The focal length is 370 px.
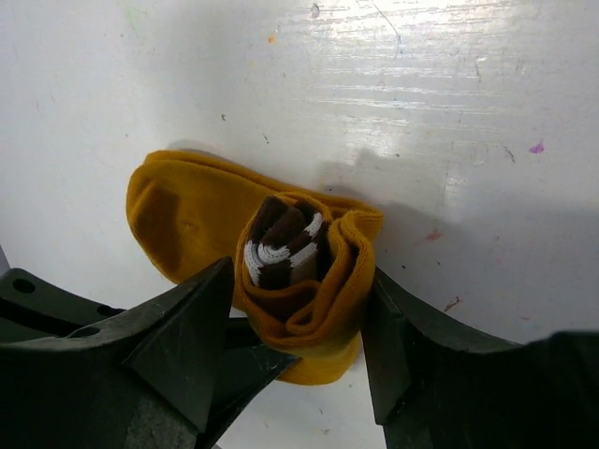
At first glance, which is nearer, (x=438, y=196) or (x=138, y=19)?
(x=438, y=196)

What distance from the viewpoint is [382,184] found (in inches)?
5.17

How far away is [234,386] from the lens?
154 mm

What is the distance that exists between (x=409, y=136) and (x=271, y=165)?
6.3 centimetres

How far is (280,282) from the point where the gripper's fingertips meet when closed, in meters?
0.030

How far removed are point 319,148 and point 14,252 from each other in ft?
1.798

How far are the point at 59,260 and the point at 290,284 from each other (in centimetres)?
37.7

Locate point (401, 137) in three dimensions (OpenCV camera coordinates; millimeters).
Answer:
(31, -28, 121)

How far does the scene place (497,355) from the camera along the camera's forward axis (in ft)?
0.137

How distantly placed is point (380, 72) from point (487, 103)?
0.034 meters

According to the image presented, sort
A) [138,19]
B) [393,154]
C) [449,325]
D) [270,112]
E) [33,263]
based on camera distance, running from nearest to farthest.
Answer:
[449,325], [393,154], [270,112], [138,19], [33,263]

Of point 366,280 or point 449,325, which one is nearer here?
point 449,325

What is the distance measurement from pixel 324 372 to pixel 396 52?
13.3 centimetres

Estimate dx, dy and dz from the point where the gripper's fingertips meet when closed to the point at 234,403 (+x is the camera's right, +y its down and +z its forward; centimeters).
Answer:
(-2.6, 5.9, 0.7)

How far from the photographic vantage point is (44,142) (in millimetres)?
298

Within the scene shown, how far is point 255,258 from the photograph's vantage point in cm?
12.0

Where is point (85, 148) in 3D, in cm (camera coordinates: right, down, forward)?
(-15.7, -5.3, 25.8)

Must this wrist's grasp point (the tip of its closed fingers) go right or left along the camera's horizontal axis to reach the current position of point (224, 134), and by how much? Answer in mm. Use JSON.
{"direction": "left", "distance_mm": 33}

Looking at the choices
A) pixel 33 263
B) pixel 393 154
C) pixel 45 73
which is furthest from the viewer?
pixel 33 263

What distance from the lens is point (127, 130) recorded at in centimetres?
21.7

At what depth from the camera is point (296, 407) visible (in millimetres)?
219

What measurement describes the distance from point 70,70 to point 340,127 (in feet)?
0.653

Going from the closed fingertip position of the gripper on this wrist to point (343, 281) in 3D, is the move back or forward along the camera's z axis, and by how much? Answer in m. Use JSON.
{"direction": "back", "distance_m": 0.036}

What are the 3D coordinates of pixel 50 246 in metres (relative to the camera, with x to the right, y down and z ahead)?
(-0.277, 0.026, 0.393)

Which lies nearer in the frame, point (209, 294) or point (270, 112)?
point (209, 294)

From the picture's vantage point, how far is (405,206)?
129 millimetres

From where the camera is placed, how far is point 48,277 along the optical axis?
0.447 m
